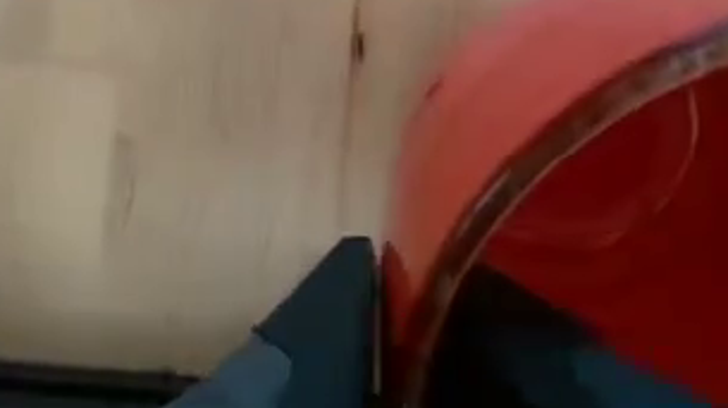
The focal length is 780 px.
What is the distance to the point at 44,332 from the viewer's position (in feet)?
0.564

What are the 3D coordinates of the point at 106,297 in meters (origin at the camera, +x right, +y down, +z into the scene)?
(-0.058, 0.021, 0.171)

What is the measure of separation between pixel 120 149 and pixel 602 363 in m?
0.120

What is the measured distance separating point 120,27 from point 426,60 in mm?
65

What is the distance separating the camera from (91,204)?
164mm

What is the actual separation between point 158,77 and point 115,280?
0.155 feet

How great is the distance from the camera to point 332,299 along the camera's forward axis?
0.270ft

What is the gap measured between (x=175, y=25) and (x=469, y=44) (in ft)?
0.201

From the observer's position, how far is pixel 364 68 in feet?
0.540

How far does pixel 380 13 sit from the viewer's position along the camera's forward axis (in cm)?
16.1

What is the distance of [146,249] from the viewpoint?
0.170 metres

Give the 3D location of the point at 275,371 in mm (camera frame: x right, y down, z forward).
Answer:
(-8, 14, 68)

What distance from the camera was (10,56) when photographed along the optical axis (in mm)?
151

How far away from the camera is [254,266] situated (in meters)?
0.176
